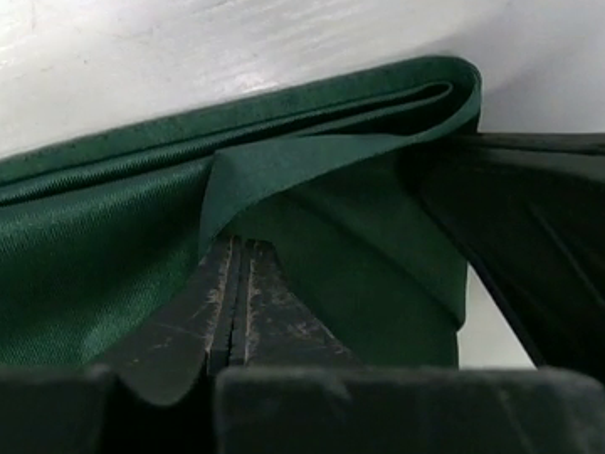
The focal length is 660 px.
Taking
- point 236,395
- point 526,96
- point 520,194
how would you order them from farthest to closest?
1. point 526,96
2. point 520,194
3. point 236,395

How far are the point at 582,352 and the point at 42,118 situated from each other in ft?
0.426

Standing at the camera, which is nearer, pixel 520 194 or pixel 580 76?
pixel 520 194

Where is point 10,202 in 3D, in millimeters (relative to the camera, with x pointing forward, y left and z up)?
(145, 66, 6)

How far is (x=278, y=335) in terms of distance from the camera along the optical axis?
0.090m

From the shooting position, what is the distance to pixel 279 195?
166mm

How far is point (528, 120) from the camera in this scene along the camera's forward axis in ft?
0.621

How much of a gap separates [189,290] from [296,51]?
7.3 cm

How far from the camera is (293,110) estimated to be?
16.2 cm

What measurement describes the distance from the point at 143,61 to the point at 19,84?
0.089 ft

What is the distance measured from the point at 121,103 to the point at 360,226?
0.233 feet

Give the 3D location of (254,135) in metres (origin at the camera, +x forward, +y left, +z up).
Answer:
(0.160, 0.012, 0.023)

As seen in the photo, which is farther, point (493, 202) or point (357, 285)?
point (357, 285)

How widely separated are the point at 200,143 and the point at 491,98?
8.2 cm

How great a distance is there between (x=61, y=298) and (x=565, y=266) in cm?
11.6

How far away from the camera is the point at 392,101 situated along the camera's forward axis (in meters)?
0.169

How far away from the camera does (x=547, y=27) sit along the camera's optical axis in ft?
0.583

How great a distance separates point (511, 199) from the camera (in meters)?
0.150

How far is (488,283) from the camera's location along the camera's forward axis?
0.546ft

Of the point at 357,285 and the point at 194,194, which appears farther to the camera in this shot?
the point at 357,285

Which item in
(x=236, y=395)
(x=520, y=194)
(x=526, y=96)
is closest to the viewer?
(x=236, y=395)

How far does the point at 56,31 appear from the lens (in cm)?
13.5

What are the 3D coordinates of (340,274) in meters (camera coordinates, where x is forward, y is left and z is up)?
(0.185, -0.010, -0.013)
